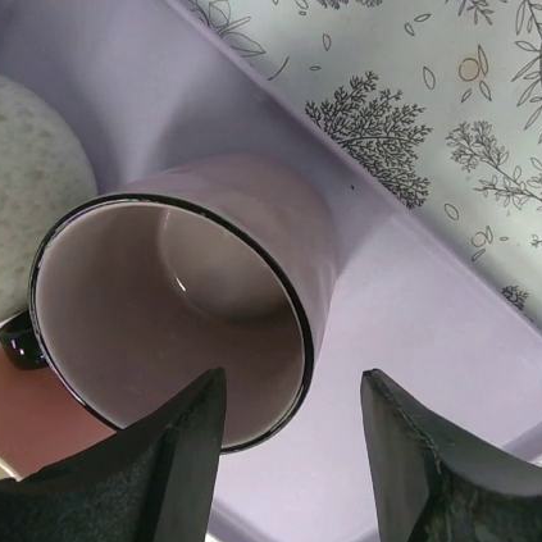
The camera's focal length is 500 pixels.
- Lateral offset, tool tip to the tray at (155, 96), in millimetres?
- To be in line with the tray at (155, 96), the fingertips should slide 57 mm to the left.
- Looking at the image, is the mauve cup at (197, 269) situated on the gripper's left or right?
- To grasp the mauve cup at (197, 269), the jaws have to slide left.
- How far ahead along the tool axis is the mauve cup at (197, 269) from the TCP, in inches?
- For the fingertips to be even with the mauve cup at (197, 269), the arm must advance 3.2 in.
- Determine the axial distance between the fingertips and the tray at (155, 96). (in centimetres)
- Projected onto the approach axis, the distance from the fingertips to the tray at (155, 96) comes to 11.6 cm.
